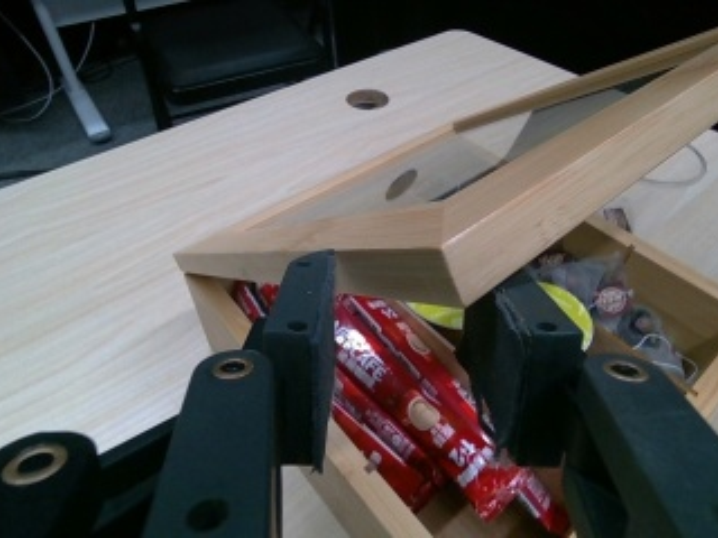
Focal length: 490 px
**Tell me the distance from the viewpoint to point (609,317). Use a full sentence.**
The camera sees point (609,317) at a depth of 289mm.

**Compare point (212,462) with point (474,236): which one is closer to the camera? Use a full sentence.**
In the comparison between point (212,462) and point (474,236), the closer to the camera is point (212,462).

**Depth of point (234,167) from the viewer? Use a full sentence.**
Point (234,167) appears at a camera distance of 473mm.

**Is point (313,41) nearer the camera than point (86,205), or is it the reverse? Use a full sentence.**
Looking at point (313,41) and point (86,205), the camera sits closer to point (86,205).

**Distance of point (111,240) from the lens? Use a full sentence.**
The z-distance from the camera to point (111,240) is 399mm.

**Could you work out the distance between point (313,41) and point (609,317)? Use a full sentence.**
Point (609,317) lies at a distance from point (313,41) of about 1102mm.

